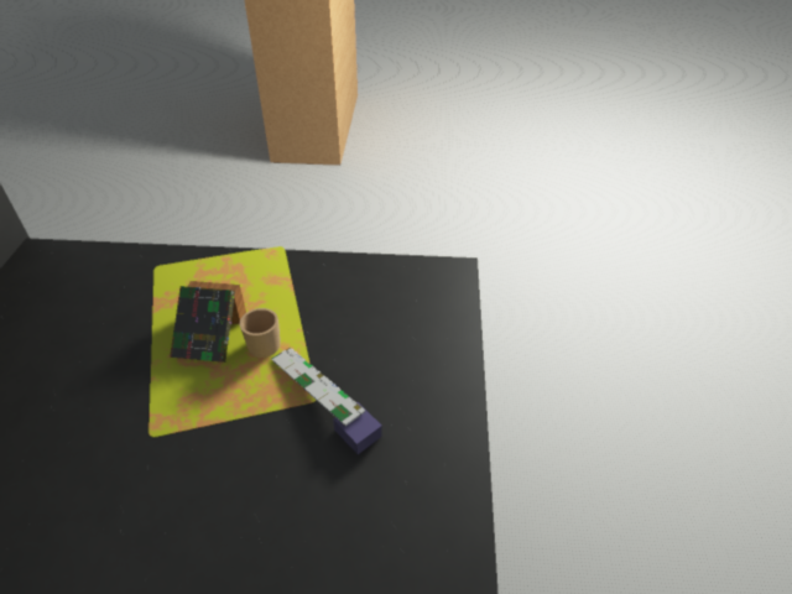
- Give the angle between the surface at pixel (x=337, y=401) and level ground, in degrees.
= 9
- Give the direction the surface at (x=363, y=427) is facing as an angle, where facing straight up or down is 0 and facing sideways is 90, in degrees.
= 0
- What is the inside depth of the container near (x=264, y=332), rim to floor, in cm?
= 7.1
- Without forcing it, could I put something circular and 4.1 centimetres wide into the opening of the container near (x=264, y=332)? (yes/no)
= yes
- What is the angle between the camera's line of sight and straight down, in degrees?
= 46
